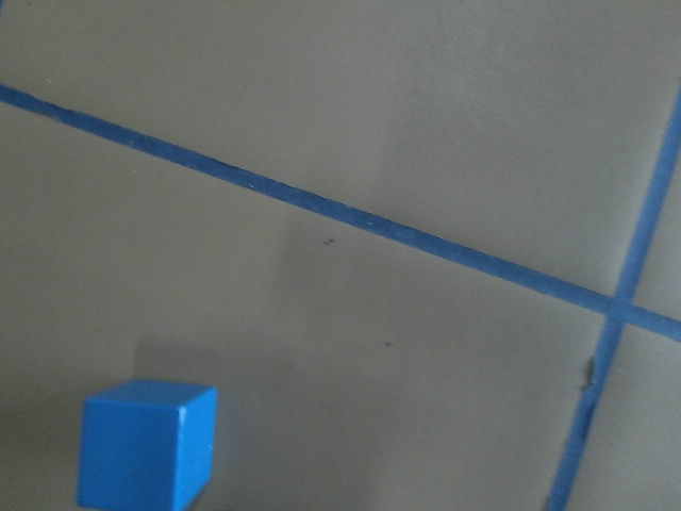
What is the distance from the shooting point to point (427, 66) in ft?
0.93

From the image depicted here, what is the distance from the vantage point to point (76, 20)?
30.0 centimetres

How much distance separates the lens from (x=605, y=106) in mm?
275

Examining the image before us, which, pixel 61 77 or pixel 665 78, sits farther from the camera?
pixel 61 77

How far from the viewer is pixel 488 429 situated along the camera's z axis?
26.9 centimetres

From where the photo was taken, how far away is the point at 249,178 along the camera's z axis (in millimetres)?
286

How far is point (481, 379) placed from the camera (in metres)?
0.27

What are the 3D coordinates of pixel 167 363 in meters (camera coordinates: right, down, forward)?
(-0.100, 0.063, 0.282)

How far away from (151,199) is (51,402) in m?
0.13

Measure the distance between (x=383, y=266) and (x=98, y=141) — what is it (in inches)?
7.29

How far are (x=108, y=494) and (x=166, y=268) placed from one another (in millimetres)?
122

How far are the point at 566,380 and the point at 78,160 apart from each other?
307 millimetres

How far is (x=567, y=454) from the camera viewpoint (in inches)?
10.45

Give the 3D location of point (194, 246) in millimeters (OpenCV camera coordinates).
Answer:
(-86, -4, 285)

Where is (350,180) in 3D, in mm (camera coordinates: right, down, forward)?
(5, -42, 283)

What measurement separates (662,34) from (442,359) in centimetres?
22.1

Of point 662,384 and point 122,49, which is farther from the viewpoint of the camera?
point 122,49

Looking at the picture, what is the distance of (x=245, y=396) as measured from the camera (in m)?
0.28

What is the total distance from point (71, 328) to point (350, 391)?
166mm

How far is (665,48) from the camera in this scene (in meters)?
0.28
